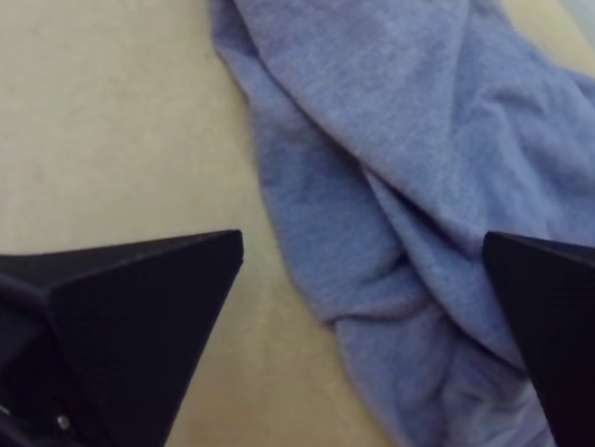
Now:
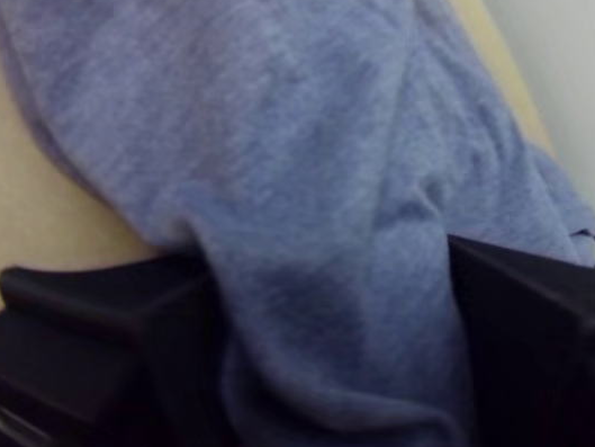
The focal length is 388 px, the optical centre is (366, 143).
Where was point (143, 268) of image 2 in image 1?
on the gripper
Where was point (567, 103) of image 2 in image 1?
out of view
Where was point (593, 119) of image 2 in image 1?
out of view
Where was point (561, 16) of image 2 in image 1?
out of view
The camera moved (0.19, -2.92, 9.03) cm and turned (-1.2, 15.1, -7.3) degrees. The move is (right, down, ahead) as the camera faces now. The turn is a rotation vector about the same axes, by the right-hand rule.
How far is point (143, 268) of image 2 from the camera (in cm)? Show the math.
Match in image 1: it moves with the camera, so can't triangulate
Estimated depth: about 6.0 cm
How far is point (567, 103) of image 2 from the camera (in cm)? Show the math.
Match in image 1: out of view, so can't triangulate
Estimated depth: about 35.4 cm
